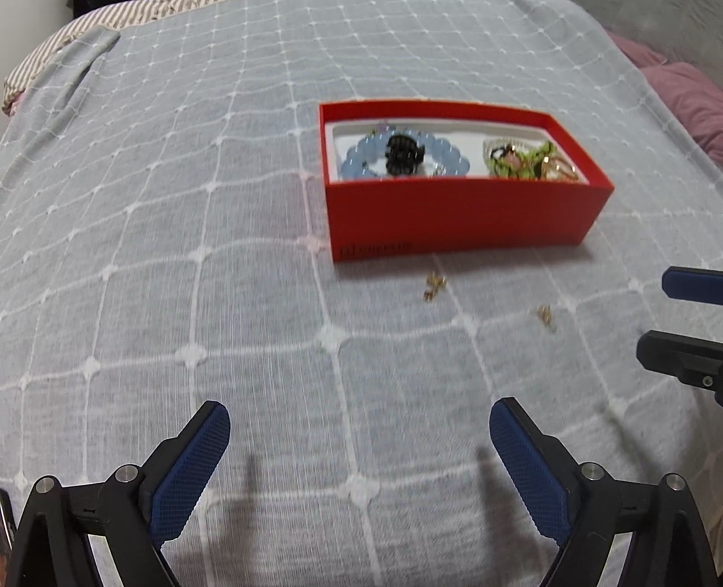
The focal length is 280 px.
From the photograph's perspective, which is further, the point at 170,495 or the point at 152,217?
the point at 152,217

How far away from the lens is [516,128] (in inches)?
8.11

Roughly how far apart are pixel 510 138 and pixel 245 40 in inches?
24.72

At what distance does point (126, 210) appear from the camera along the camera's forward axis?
0.714 feet

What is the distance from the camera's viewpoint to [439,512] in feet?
0.375

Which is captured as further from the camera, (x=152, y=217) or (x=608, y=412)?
(x=152, y=217)

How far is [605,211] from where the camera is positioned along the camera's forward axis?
220 mm

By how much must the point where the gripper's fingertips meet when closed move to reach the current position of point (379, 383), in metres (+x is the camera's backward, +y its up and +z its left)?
(-0.017, -0.001, -0.008)

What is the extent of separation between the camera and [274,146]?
0.255 m

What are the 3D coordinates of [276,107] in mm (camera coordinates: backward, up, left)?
(-303, 212, 92)

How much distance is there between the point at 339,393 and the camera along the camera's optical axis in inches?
5.68

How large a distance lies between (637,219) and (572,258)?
12.1cm

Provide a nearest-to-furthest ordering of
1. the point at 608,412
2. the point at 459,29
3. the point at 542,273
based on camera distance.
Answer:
the point at 608,412 < the point at 542,273 < the point at 459,29

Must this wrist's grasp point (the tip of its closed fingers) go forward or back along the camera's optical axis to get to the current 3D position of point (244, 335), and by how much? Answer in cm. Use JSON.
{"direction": "forward", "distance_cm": 2.9}

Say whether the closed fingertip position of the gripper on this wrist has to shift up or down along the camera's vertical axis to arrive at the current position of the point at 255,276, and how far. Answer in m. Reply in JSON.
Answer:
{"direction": "up", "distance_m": 0.050}

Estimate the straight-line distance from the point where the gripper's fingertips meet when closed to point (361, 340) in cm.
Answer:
3.3

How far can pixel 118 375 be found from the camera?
14.3 cm

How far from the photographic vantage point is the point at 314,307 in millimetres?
169

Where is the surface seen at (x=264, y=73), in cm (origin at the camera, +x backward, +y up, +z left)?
(-38.6, 34.1, 14.4)

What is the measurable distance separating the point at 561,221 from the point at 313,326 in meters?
0.166

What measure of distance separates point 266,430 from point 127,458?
0.258ft

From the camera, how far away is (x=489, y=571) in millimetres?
97

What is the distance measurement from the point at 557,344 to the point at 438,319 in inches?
2.76

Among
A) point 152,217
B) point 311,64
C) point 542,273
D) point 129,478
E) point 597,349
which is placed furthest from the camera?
point 311,64

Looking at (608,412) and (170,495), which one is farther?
(608,412)

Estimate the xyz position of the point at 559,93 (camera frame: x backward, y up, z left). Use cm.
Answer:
(-38.1, 34.1, -32.0)

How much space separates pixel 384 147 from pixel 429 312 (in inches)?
4.10
